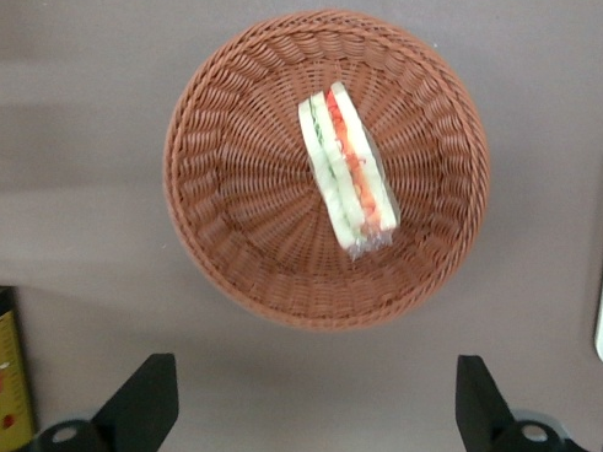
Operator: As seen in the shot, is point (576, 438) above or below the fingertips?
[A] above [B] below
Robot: B
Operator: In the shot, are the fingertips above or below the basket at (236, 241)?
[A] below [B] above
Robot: A
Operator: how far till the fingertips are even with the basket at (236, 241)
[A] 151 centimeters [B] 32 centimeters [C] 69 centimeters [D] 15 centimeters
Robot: B
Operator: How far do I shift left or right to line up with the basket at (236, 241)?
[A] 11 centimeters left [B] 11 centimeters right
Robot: A
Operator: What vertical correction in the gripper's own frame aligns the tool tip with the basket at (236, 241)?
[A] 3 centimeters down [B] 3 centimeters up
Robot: A
